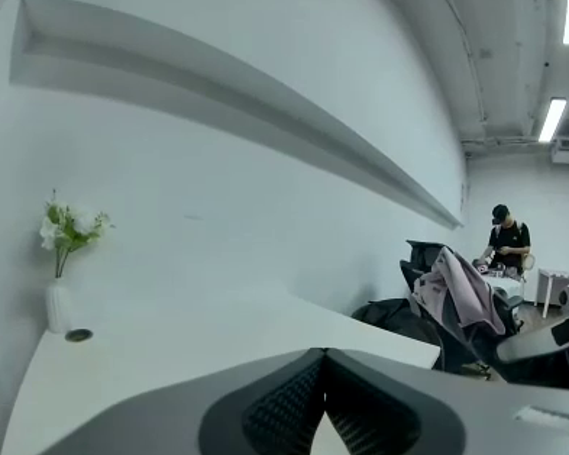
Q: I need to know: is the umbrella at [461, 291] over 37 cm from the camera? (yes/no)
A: no
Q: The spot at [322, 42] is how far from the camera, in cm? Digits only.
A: 72.2
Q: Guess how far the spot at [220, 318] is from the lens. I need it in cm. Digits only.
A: 60.2
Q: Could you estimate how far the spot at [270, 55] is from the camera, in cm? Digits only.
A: 58.0
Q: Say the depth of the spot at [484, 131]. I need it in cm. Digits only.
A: 278.8
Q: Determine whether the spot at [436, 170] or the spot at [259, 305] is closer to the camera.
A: spot at [259, 305]
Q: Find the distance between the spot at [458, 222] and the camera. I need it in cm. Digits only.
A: 304.3
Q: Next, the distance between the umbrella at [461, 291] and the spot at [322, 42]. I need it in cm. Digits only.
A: 97.4
